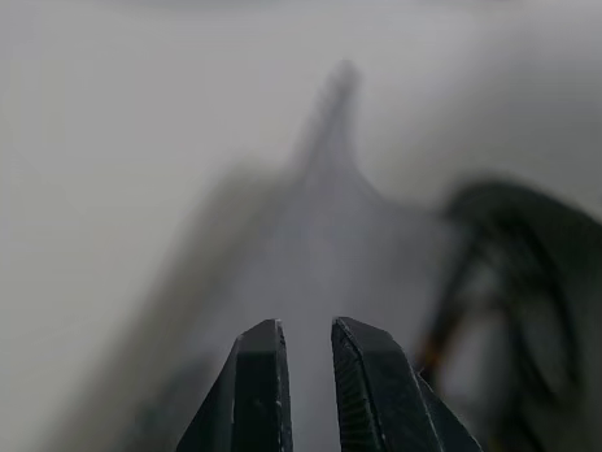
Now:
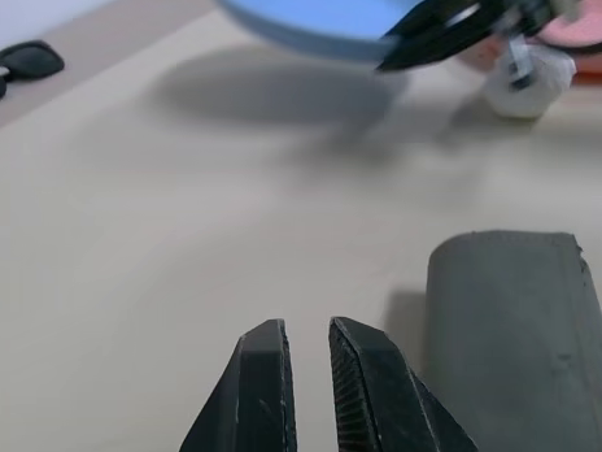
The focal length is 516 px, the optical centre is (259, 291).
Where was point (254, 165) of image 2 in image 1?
[171, 35]
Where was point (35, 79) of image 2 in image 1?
out of view
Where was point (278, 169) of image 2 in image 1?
[207, 44]
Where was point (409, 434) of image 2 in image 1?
on the gripper
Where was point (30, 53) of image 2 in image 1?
out of view
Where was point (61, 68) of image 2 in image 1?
out of view
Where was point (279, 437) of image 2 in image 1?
on the gripper
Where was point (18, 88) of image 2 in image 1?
out of view
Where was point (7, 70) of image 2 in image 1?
out of view
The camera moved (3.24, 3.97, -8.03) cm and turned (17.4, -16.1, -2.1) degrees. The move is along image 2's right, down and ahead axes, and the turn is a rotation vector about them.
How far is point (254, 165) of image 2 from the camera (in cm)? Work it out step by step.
Match in image 1: (171, 35)
Lens distortion: small
With the camera's turn undone = (171, 35) rotated by (-17.4, 16.1, 2.1) degrees = (325, 211)
Disparity in x = 325 - 254 = 71 px
Pixels from centre = 325 - 259 = 66 px
Depth = (focal length * move right - pixels from centre * move ahead) / disparity = (516 * 3.24 - 66 * (-8.03)) / 71 = (1671.84 - (-529.98)) / 71 = 2201.82 / 71 = 31.0 cm
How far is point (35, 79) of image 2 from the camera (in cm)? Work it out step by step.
Match in image 1: out of view, so can't triangulate
Estimated depth ≈ 50.5 cm
